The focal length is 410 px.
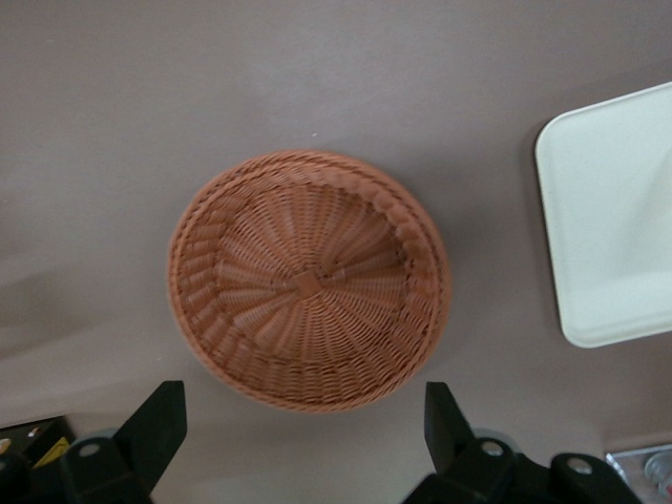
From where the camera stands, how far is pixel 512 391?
503 mm

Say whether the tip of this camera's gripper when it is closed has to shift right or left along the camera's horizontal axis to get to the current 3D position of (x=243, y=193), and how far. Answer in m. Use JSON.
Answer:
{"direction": "left", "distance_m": 0.085}

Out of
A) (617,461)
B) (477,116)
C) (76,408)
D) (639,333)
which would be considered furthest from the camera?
(76,408)

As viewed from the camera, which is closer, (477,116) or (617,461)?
(477,116)

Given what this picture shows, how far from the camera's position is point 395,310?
0.46 meters

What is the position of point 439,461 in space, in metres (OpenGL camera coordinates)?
(0.031, -0.063, -0.125)

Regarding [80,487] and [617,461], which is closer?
[80,487]

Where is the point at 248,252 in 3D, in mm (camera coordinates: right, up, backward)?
(-101, 6, -456)

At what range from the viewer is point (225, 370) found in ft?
1.51

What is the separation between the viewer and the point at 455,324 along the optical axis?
18.88 inches

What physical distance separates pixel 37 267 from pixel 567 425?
686 millimetres

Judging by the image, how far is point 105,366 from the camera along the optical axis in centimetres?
52.9

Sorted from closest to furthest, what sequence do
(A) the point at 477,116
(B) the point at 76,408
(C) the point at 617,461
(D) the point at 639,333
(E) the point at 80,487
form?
(E) the point at 80,487 < (A) the point at 477,116 < (D) the point at 639,333 < (C) the point at 617,461 < (B) the point at 76,408

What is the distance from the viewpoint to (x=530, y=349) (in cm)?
48.3

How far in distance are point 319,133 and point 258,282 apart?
179mm

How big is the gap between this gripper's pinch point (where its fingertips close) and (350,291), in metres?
0.30

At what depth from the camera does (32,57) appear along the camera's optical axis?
0.41 metres

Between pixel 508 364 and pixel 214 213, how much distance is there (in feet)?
1.26

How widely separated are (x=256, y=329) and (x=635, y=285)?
1.417 ft

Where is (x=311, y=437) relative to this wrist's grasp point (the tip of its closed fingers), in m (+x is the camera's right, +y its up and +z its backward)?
(-0.025, -0.189, -0.381)

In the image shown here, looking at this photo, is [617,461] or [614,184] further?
[617,461]

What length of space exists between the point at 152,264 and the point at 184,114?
176 millimetres

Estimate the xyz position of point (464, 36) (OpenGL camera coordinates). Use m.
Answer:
(0.120, 0.211, -0.385)

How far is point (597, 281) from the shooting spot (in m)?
0.45

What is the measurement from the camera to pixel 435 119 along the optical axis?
41.0 cm

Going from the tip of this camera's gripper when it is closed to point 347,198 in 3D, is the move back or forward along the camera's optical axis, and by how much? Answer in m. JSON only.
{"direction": "forward", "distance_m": 0.263}

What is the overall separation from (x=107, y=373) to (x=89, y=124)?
0.31 metres
